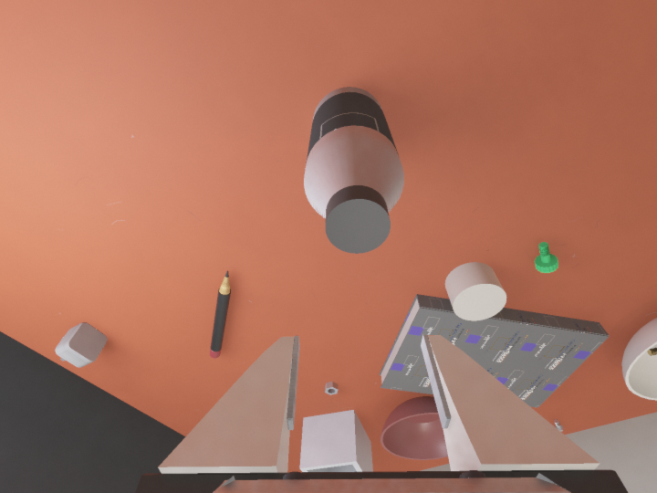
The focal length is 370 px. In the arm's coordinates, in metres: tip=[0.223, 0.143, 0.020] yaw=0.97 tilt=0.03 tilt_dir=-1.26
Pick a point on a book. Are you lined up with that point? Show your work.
Book: at (496, 345)
Where the gripper would land: (353, 235)
Offset right in the image ~ 0.171 m
Offset up in the image ~ -0.236 m
Image right, in the arm's axes = (cos(yaw), sin(yaw)) = (cos(0.97), sin(0.97)) = (0.565, 0.825)
Image up, in the arm's axes = (-sin(yaw), cos(yaw)) = (-0.825, 0.565)
Move = offset right * image right + offset up * image up = 0.171 * (0.565, 0.825) + (-0.236) * (-0.825, 0.565) = (0.291, 0.008) m
New position = tip + move = (0.223, 0.143) + (0.291, 0.008) = (0.514, 0.151) m
Distance to move = sqrt(0.291**2 + 0.008**2) = 0.291 m
Lined up (within 0.02 m)? 0.291 >= 0.02, so no
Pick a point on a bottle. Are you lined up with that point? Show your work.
Bottle: at (352, 170)
Where the gripper would land: (353, 235)
Offset right in the image ~ 0.000 m
Offset up in the image ~ 0.021 m
Image right, in the arm's axes = (cos(yaw), sin(yaw)) = (cos(0.97), sin(0.97)) = (0.565, 0.825)
Image up, in the arm's axes = (-sin(yaw), cos(yaw)) = (-0.825, 0.565)
Move = offset right * image right + offset up * image up = 0.000 * (0.565, 0.825) + 0.021 * (-0.825, 0.565) = (-0.017, 0.012) m
New position = tip + move = (0.223, 0.143) + (-0.017, 0.012) = (0.206, 0.155) m
Distance to move = sqrt((-0.017)**2 + 0.012**2) = 0.021 m
Lined up (within 0.02 m)? 0.021 >= 0.02, so no
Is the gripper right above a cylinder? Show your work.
Cylinder: at (474, 291)
Where the gripper would land: (353, 235)
Offset right in the image ~ 0.122 m
Offset up in the image ~ -0.143 m
Image right, in the arm's axes = (cos(yaw), sin(yaw)) = (cos(0.97), sin(0.97)) = (0.565, 0.825)
Image up, in the arm's axes = (-sin(yaw), cos(yaw)) = (-0.825, 0.565)
Move = offset right * image right + offset up * image up = 0.122 * (0.565, 0.825) + (-0.143) * (-0.825, 0.565) = (0.187, 0.020) m
New position = tip + move = (0.223, 0.143) + (0.187, 0.020) = (0.410, 0.163) m
Distance to move = sqrt(0.187**2 + 0.020**2) = 0.188 m
Lined up (within 0.02 m)? 0.188 >= 0.02, so no
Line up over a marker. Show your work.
Marker: at (220, 317)
Where the gripper would land: (353, 235)
Offset right in the image ~ -0.132 m
Offset up in the image ~ -0.198 m
Image right, in the arm's axes = (cos(yaw), sin(yaw)) = (cos(0.97), sin(0.97)) = (0.565, 0.825)
Image up, in the arm's axes = (-sin(yaw), cos(yaw)) = (-0.825, 0.565)
Move = offset right * image right + offset up * image up = -0.132 * (0.565, 0.825) + (-0.198) * (-0.825, 0.565) = (0.089, -0.221) m
New position = tip + move = (0.223, 0.143) + (0.089, -0.221) = (0.312, -0.078) m
Distance to move = sqrt(0.089**2 + (-0.221)**2) = 0.238 m
Lined up before the move (within 0.02 m)? 0.238 >= 0.02, so no
